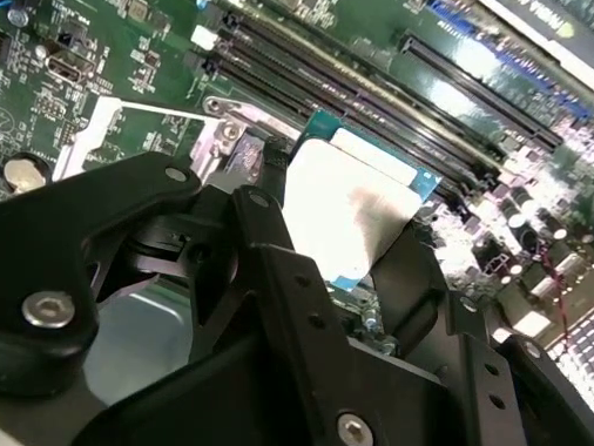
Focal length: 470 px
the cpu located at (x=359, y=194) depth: 5.6 in
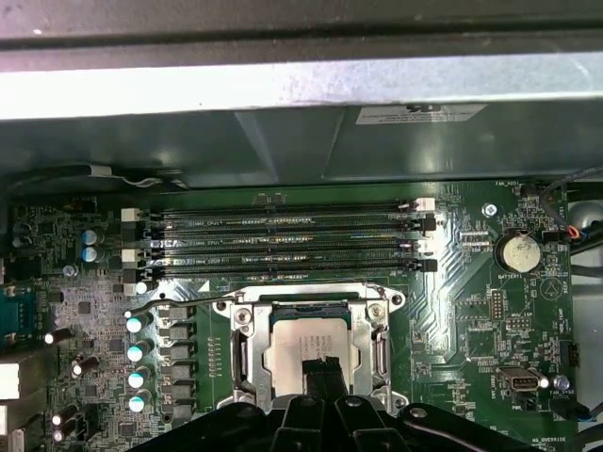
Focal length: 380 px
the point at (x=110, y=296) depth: 7.9 in
